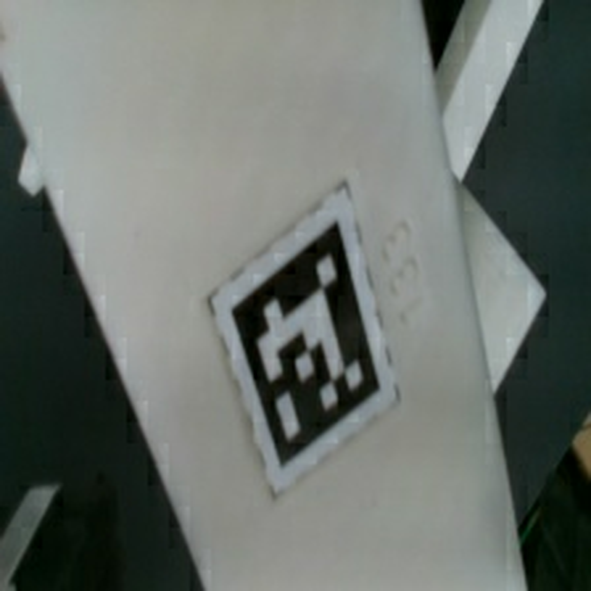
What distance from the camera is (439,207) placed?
70 millimetres

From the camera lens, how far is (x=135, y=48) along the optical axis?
62 mm

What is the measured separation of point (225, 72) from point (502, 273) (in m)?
0.078

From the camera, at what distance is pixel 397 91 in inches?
2.60

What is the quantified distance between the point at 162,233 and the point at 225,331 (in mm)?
14

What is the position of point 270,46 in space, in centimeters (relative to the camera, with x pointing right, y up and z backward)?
(-0.4, 2.1, -6.4)

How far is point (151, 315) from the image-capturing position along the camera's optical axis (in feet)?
0.233

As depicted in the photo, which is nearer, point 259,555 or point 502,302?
point 259,555

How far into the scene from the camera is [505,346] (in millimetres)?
111

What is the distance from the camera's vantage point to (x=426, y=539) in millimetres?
84

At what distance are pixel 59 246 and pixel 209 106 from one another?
18.8cm

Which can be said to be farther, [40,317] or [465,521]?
[40,317]

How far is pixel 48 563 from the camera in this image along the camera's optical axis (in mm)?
64

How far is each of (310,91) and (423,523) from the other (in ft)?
0.173

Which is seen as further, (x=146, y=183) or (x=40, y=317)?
(x=40, y=317)

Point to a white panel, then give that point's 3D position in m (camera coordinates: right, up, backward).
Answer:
(238,159), at (-0.010, 0.012, -0.067)

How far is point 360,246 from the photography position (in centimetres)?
7.1

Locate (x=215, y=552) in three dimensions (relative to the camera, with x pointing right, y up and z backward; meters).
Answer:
(-0.017, -0.029, -0.082)
